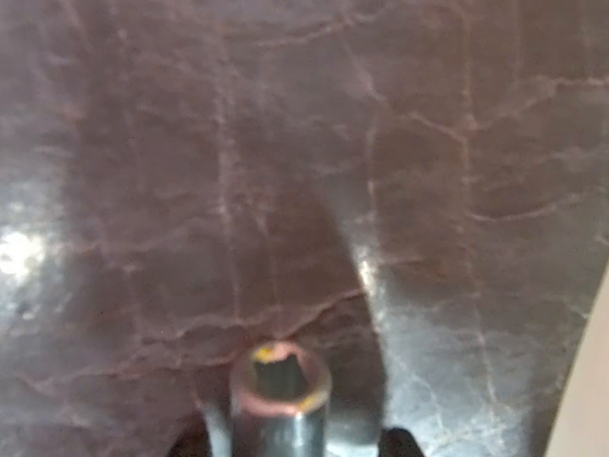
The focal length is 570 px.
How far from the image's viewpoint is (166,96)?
0.074m

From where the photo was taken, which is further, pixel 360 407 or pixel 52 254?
pixel 360 407

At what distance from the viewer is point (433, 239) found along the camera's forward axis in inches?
3.55

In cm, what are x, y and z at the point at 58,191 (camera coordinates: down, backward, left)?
(-0.5, -7.7, 3.4)

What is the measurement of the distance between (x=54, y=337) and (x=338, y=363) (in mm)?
44

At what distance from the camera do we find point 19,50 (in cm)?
6.8

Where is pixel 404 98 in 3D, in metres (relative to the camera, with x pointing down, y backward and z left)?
(-0.017, -0.079, -0.014)

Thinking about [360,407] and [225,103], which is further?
[360,407]

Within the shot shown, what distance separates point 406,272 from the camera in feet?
0.303

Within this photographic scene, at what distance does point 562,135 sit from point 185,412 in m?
0.072

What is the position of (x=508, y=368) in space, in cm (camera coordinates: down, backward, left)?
(2.2, -10.5, -3.5)

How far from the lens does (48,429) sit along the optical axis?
0.313 feet

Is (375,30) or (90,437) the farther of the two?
(90,437)

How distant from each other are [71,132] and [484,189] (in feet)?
0.197

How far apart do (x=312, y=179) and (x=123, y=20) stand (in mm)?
33

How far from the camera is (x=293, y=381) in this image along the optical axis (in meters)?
0.093

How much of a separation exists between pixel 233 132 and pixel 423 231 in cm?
3.3

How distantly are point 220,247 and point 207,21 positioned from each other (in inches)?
1.22

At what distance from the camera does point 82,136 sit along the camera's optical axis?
74 millimetres

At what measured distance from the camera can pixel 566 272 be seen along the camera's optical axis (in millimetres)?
97

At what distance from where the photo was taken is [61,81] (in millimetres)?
71
